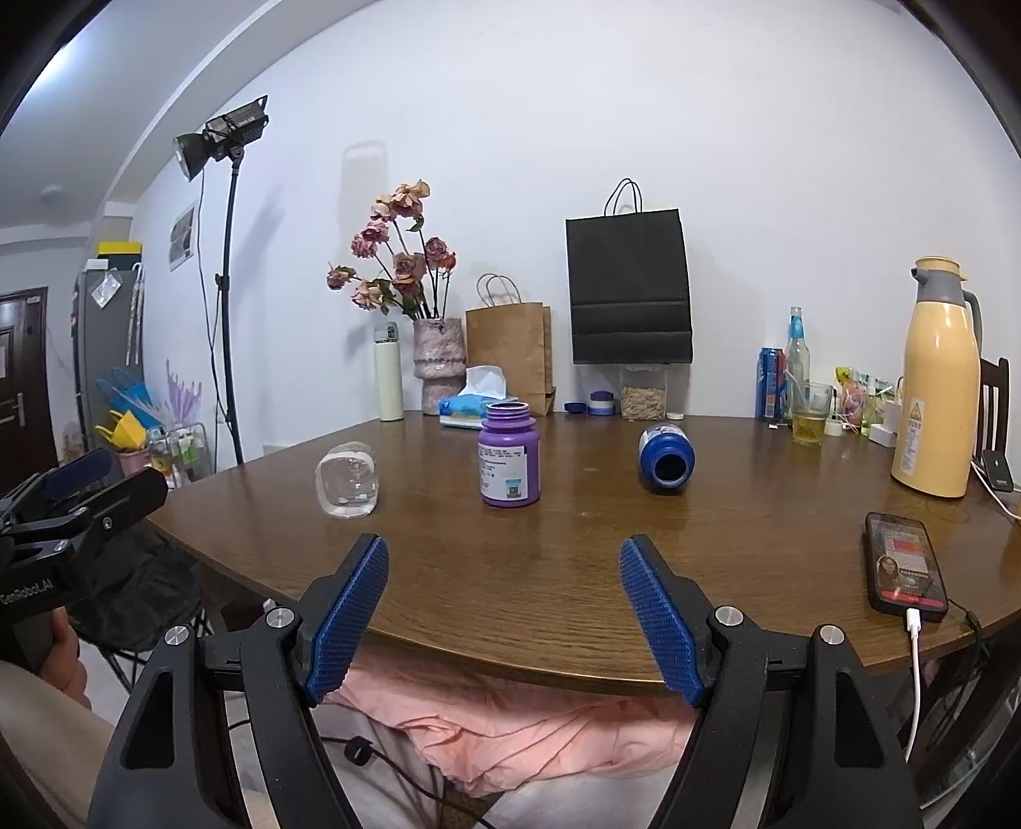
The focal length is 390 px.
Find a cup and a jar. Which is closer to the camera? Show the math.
Cup: at (810, 407), depth ~ 54.8 cm
Jar: at (508, 439), depth ~ 37.8 cm
Depths: 37.8 < 54.8
Closer to the camera: jar
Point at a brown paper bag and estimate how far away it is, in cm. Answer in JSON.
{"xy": [512, 335], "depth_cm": 91.2}
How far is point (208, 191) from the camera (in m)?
1.300
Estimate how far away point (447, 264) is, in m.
0.763
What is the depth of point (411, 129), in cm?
92.1
